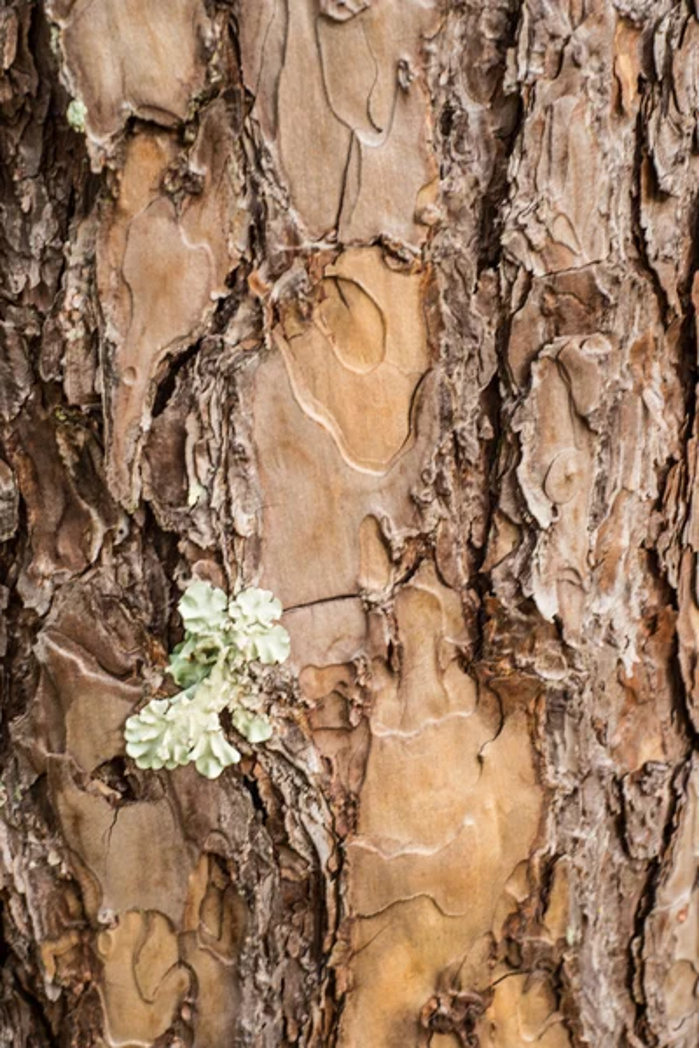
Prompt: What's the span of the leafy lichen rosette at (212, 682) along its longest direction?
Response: 1.9 in

